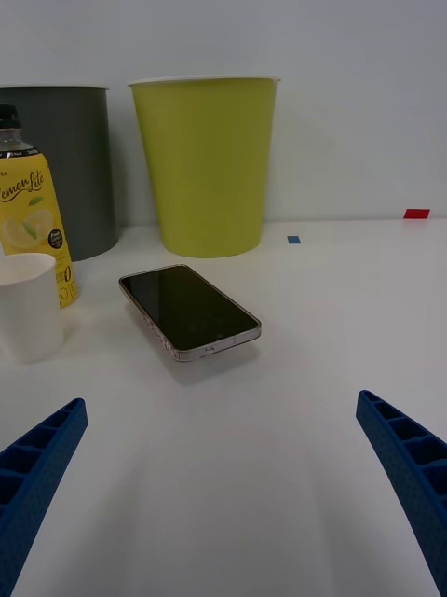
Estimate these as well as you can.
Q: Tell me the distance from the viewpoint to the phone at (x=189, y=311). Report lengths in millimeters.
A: Around 325 mm.
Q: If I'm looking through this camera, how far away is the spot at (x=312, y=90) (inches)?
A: It's about 23.0 in away.
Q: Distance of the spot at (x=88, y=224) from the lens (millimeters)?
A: 536 mm, roughly.
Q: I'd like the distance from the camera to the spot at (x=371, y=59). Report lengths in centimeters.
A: About 56.3 cm from the camera.
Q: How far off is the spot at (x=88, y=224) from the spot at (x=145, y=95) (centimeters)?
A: ~19.7 cm
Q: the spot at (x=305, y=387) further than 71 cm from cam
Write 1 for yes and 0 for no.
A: 0
